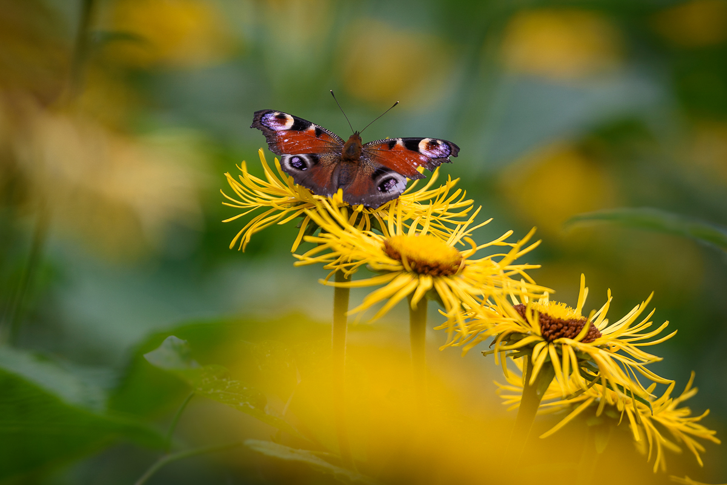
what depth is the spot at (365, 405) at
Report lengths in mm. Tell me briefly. Its depth is about 151 mm.
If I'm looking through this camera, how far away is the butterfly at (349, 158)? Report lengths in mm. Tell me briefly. Approximately 171 mm.
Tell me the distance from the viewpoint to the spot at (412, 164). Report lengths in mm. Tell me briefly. Roughly 173 mm from the viewpoint.
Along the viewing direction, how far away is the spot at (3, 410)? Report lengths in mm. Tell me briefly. 172 mm.
